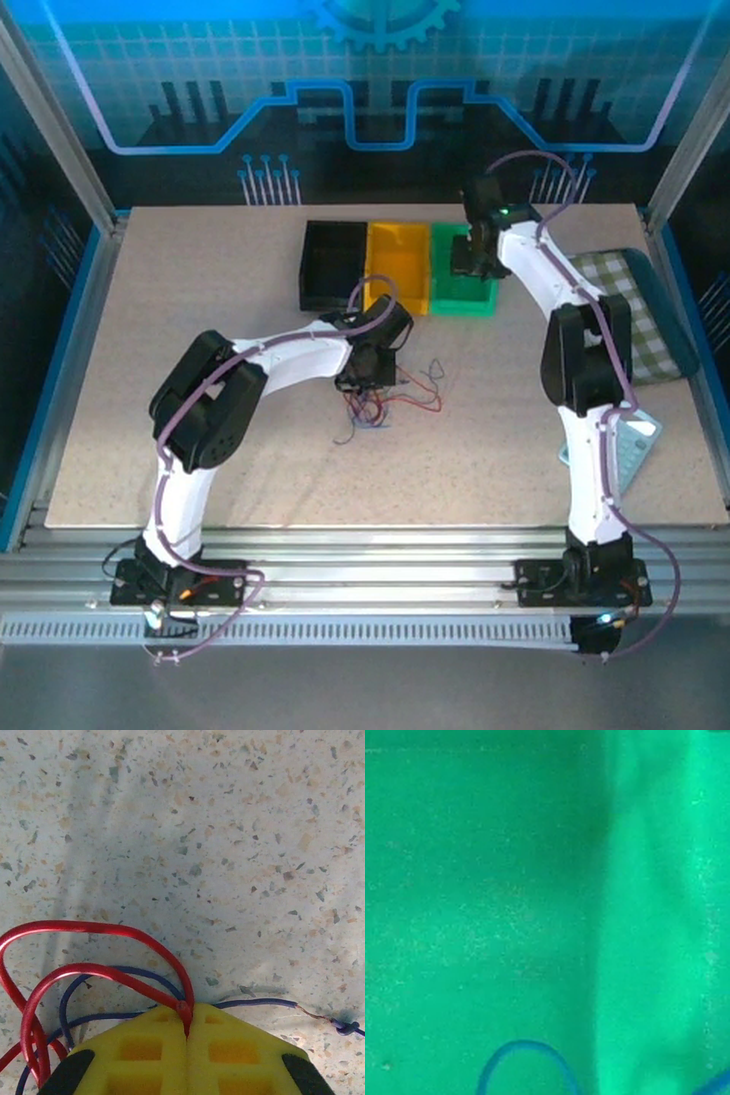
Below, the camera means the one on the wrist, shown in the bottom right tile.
Q1. Distance between the surface at [372, 890] and the surface at [508, 1057] please
[1] 31 mm
[2] 53 mm
[3] 91 mm
[4] 154 mm
A1. 2

Q2. Please determine whether the surface at [668, 882] is closer to the camera than the surface at [598, 906].
[1] No
[2] Yes
A2. 2

Q3. Now determine: the surface at [663, 1061] or the surface at [449, 774], which is farther from the camera?
[1] the surface at [449, 774]
[2] the surface at [663, 1061]
A3. 1

